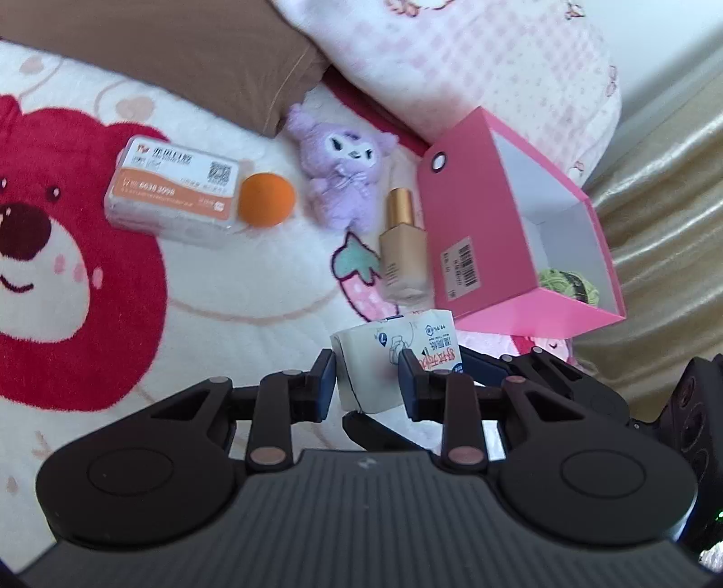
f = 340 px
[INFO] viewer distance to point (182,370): 7 in
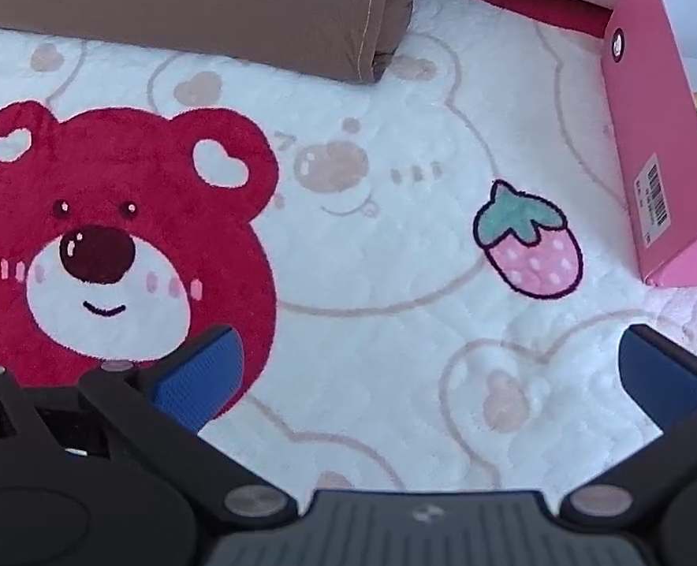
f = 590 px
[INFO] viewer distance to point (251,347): 13 in
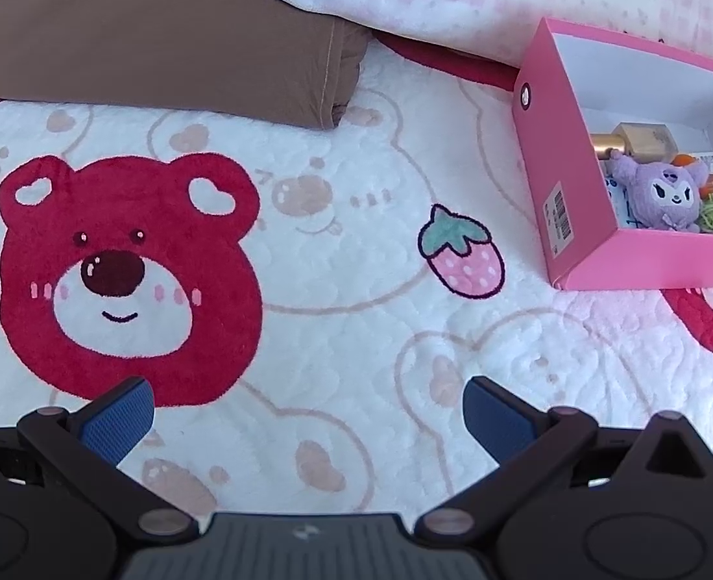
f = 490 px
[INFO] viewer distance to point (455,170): 16 in
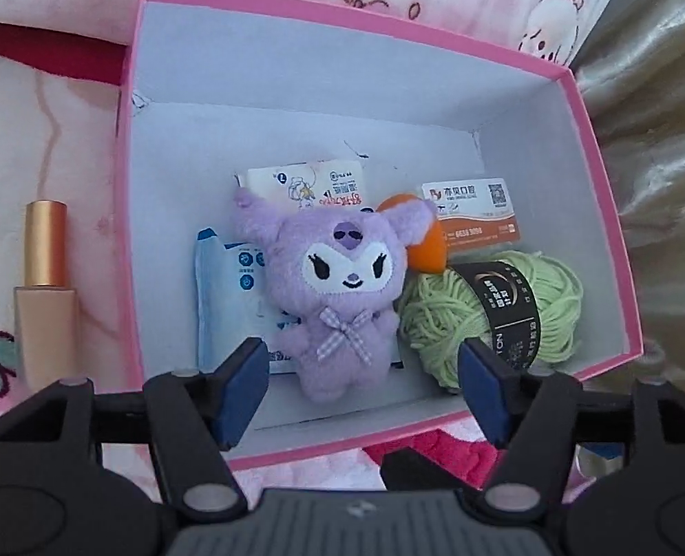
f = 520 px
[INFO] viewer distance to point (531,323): 11 in
